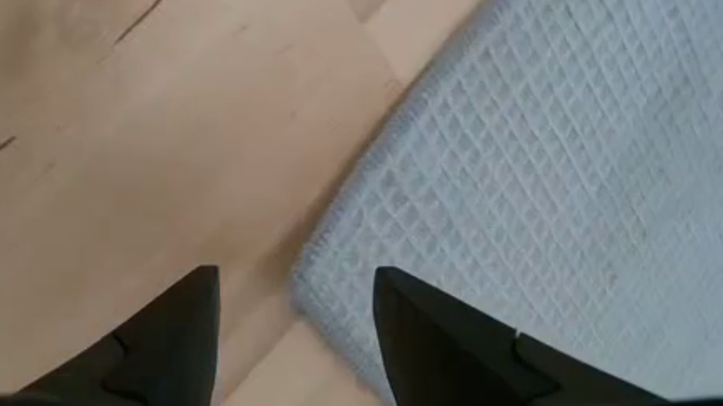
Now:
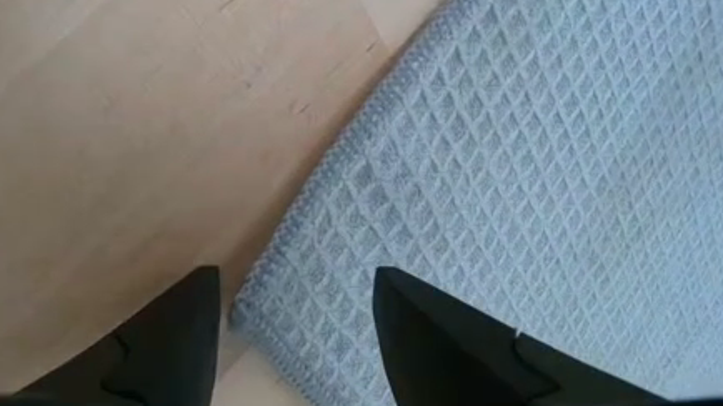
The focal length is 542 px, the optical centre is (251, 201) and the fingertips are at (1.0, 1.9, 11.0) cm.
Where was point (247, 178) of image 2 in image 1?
[295, 182]
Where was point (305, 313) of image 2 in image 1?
[344, 289]
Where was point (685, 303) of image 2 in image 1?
[702, 300]
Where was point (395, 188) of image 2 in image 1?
[414, 191]
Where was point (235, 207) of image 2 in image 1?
[285, 204]
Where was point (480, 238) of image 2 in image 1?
[491, 235]
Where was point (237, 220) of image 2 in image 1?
[287, 214]
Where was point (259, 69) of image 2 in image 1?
[302, 100]
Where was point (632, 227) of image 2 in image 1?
[636, 228]
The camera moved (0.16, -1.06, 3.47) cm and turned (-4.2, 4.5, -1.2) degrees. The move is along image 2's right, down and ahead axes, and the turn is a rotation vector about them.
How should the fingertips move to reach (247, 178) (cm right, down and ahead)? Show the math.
In image 1: (295, 182)
Lens distortion: small
With the camera's turn undone = (295, 182) rotated by (4.2, -4.5, 1.2) degrees = (253, 143)
Parallax in y = 143 - 178 = -35 px
Pixels from centre = 143 - 201 = -58 px
Depth = (focal length × move down - pixels from centre × move ahead) / parallax = (542 × (-1.06) - (-58) × 3.47) / (-35) = (-574.52 - (-201.26)) / (-35) = -373.26 / (-35) = 10.7 cm
Right of the camera = (x - centre x) × depth / focal length = (247 - 251) × 10.7 / 542 = -0.1 cm
Down from the camera = (y - centre y) × depth / focal length = (178 - 201) × 10.7 / 542 = -0.5 cm
Offset = (right, down, depth) - fingertips = (-0.1, -0.5, 10.7) - (1.0, 1.9, 11.0) = (-1.1, -2.4, -0.3) cm
Between the fingers? no
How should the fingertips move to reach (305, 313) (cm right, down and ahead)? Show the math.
In image 1: (344, 289)
Lens distortion: small
With the camera's turn undone = (344, 289) rotated by (4.2, -4.5, 1.2) degrees = (299, 249)
Parallax in y = 249 - 313 = -64 px
Pixels from centre = 249 - 201 = 48 px
Depth = (focal length × move down - pixels from centre × move ahead) / parallax = (542 × (-1.06) - 48 × 3.47) / (-64) = (-574.52 - 166.56) / (-64) = -741.08 / (-64) = 11.6 cm
Right of the camera = (x - centre x) × depth / focal length = (305 - 251) × 11.6 / 542 = 1.2 cm
Down from the camera = (y - centre y) × depth / focal length = (313 - 201) × 11.6 / 542 = 2.4 cm
Offset = (right, down, depth) - fingertips = (1.2, 2.4, 11.6) - (1.0, 1.9, 11.0) = (0.2, 0.5, 0.6) cm
Between the fingers? yes
